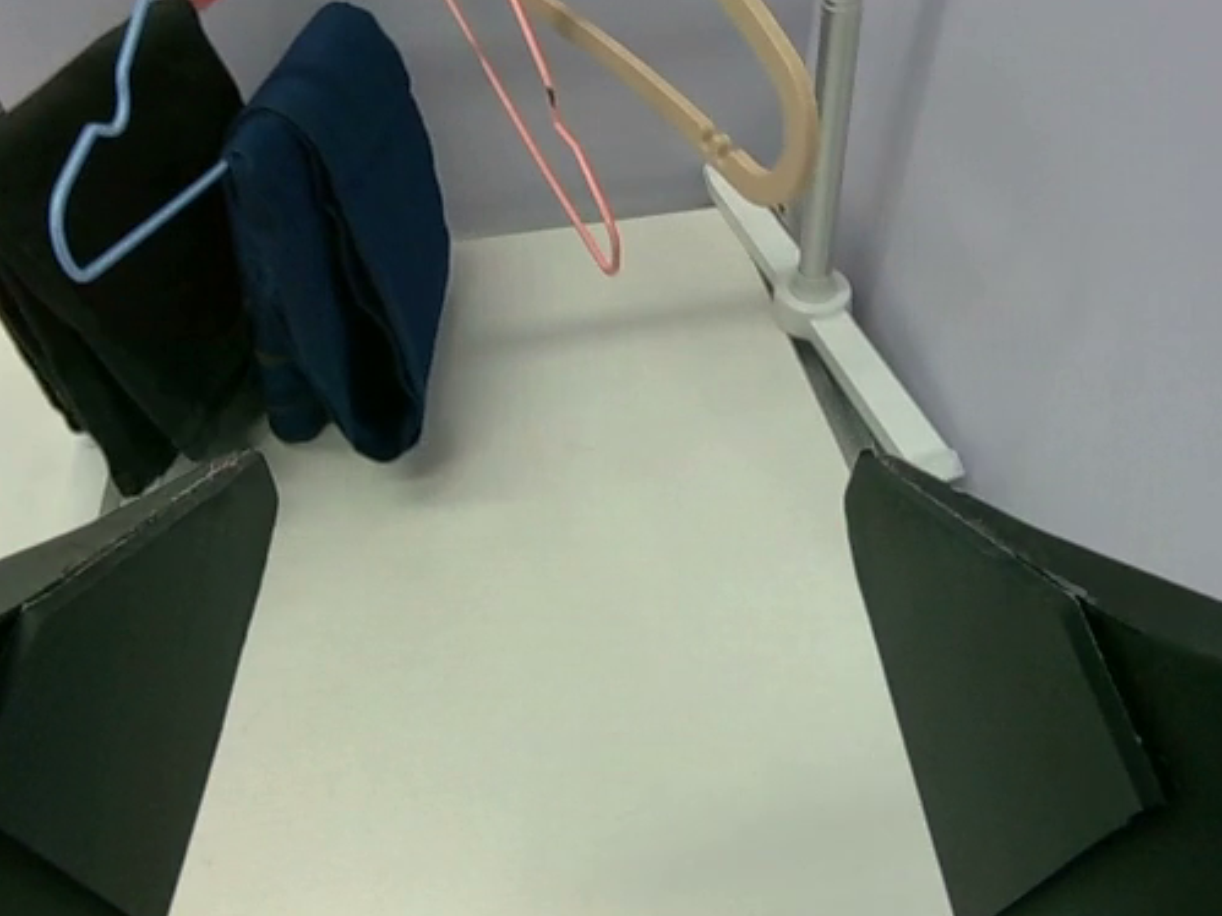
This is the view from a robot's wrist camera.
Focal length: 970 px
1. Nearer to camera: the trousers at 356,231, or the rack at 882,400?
trousers
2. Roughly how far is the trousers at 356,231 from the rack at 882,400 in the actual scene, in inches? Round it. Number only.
14
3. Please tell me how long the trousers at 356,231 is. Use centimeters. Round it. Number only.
26
